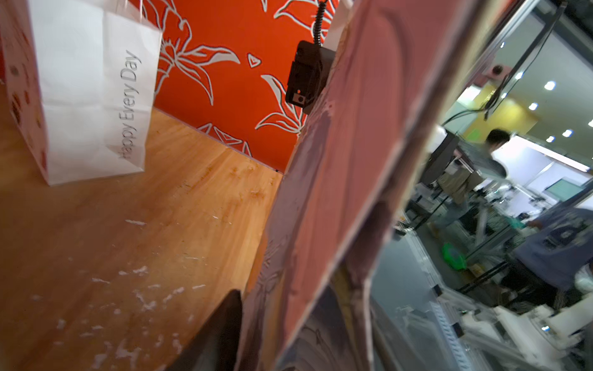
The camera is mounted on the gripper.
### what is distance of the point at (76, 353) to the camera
0.24 metres

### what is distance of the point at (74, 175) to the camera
0.37 metres

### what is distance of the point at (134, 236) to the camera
0.36 metres

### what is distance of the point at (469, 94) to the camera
0.63 metres

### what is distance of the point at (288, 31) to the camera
0.61 metres

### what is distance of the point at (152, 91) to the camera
0.38 metres

